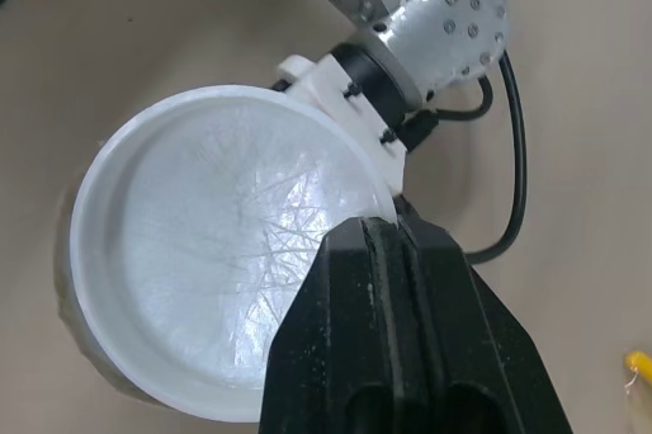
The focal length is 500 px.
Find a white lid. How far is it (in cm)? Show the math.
Position in the image: (208, 203)
Edges: (120, 369), (304, 104)
Span in the image = √((304 - 120)² + (369 - 104)²) = 323 px
Physical span ≈ 6.5 cm
Distance from the camera = focal length · physical span / span in the image = 500 · 6.5 / 323 = 10.1 cm
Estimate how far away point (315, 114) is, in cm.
10.5
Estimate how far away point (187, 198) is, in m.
0.107
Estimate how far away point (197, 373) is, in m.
0.104
